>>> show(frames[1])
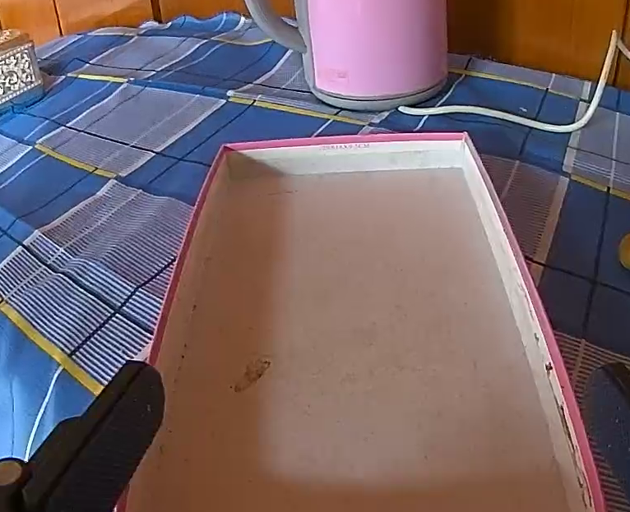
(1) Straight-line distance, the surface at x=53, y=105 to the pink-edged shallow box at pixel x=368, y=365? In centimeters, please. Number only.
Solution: 57.0
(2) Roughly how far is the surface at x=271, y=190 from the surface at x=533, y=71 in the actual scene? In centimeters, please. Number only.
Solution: 34.4
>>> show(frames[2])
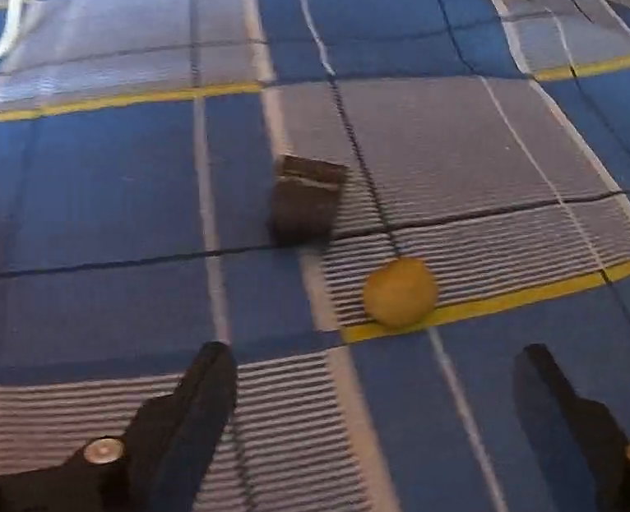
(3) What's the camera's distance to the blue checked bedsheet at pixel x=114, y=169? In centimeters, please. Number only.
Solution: 23.4
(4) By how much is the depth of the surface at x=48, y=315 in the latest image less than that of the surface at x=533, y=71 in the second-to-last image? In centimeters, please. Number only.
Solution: 31.9
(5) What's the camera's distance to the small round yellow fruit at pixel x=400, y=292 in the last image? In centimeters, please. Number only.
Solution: 18.1
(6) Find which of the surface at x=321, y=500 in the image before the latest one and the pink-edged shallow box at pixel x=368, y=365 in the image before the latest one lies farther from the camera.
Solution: pink-edged shallow box at pixel x=368, y=365 in the image before the latest one
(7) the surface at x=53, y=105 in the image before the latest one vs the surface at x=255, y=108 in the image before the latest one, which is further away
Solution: surface at x=53, y=105 in the image before the latest one
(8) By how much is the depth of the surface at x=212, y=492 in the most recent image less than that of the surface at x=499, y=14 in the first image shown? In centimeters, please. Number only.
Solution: 36.7
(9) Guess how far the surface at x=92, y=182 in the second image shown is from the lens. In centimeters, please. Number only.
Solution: 22.8
